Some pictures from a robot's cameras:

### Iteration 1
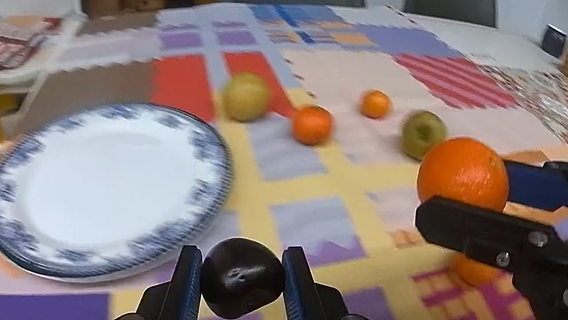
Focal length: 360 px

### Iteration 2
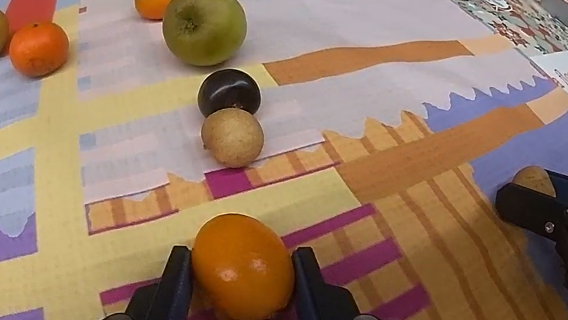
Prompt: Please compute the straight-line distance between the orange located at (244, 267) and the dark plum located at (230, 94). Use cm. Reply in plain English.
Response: Straight-line distance, the orange located at (244, 267) to the dark plum located at (230, 94): 8.8 cm.

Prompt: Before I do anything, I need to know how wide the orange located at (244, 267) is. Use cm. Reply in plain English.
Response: In reality, the orange located at (244, 267) is 3.0 cm wide.

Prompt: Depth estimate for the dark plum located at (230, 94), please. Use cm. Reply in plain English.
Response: The dark plum located at (230, 94) is at a depth of 16.3 cm.

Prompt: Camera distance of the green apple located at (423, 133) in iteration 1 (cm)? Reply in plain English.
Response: The green apple located at (423, 133) in iteration 1 lies at roughly 30.6 cm from the camera.

